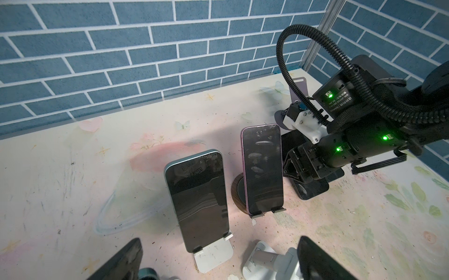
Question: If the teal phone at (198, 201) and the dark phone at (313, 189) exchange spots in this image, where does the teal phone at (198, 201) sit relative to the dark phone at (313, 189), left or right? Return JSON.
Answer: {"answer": "right"}

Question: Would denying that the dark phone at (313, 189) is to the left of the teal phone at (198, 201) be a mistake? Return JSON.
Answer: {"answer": "no"}

